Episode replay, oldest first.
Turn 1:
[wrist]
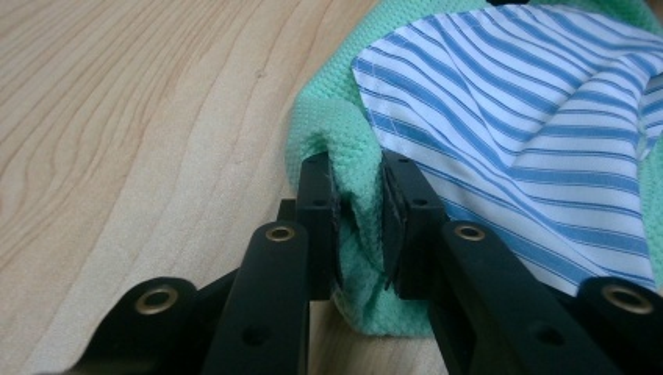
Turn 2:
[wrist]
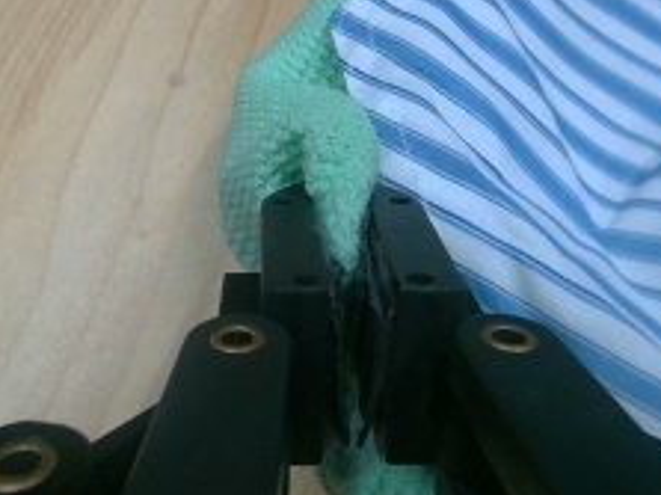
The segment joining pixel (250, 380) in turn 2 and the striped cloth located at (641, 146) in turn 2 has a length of 9.7cm.
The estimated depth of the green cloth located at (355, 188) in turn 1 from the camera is 8.4cm.
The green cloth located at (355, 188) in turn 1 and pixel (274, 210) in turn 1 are 3.7cm apart.
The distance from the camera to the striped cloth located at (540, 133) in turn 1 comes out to 10.5cm.
